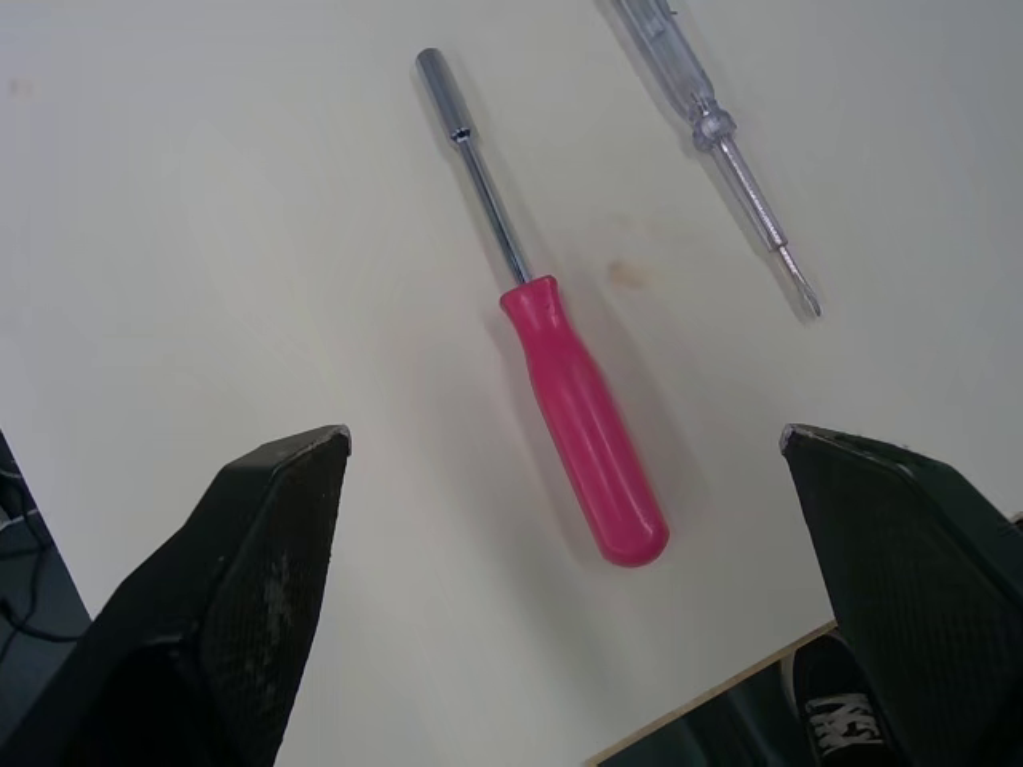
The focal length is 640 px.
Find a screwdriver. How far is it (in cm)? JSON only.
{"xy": [573, 398], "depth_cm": 19.0}
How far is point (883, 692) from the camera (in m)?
0.078
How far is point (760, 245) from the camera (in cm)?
20.1
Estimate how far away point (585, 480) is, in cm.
18.8
